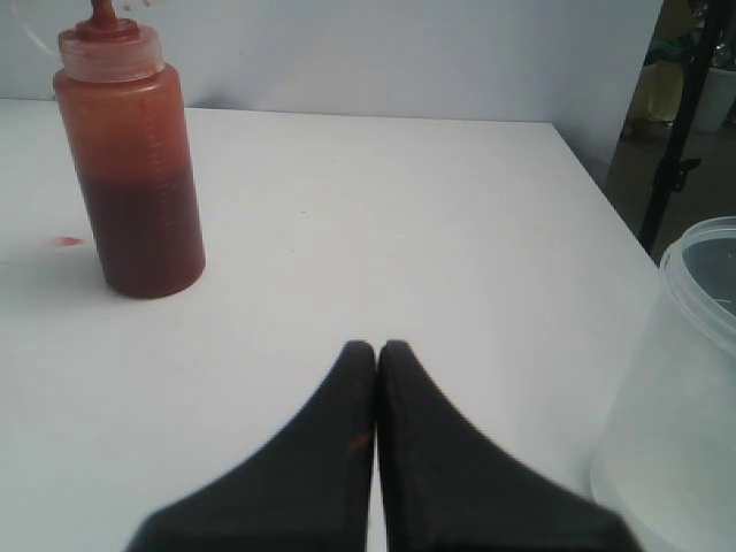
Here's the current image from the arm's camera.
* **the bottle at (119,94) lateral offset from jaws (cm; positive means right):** -13.8
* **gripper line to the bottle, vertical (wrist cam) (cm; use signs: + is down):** -4.6
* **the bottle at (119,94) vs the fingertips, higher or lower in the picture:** higher
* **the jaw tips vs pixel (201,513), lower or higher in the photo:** higher
